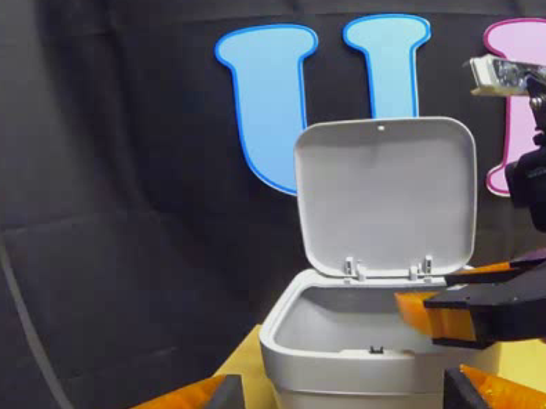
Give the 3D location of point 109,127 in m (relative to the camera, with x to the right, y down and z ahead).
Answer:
(-0.295, -0.147, 0.743)

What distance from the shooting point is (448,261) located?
1.591ft

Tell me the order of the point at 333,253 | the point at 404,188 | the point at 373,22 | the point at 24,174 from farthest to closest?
the point at 24,174
the point at 373,22
the point at 333,253
the point at 404,188

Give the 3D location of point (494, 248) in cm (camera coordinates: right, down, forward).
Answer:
(37.4, 9.3, 68.8)

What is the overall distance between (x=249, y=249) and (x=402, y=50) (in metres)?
0.48

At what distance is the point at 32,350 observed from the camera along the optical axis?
77.4 cm

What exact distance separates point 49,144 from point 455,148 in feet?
2.24

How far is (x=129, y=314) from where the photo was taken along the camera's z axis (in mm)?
879

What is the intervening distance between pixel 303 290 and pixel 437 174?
219 millimetres

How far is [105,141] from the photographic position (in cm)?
75.5

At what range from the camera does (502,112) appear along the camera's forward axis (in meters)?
0.60

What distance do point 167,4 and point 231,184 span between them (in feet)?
1.18

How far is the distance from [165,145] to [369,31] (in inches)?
15.75

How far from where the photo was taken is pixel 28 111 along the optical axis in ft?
2.32

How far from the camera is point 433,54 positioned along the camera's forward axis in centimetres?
59.7

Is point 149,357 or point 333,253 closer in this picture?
point 333,253

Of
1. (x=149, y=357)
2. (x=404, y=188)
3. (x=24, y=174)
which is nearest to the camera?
(x=404, y=188)

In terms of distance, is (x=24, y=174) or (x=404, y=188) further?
(x=24, y=174)

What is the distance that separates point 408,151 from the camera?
45.0cm

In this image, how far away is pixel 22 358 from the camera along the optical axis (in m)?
0.75

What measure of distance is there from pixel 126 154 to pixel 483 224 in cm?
63.6

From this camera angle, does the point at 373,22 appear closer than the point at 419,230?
No

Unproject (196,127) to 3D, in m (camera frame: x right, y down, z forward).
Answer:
(-0.128, -0.141, 0.713)
